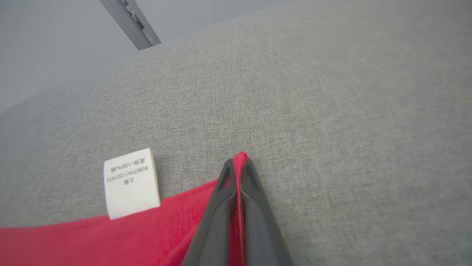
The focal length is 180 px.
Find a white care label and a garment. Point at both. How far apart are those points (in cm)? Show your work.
White care label: at (130, 176), depth ≈ 9.5 cm
Garment: at (145, 238), depth ≈ 8.4 cm
Gap in the image plane ≈ 2.9 cm
Depth gap = 9.5 − 8.4 = 1.1 cm
Distance = √(gap in the image plane² + depth gap²) = √(2.9² + 1.1²) = 3.1 cm
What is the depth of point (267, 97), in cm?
11.6
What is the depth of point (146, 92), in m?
0.153
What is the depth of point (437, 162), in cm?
7.3
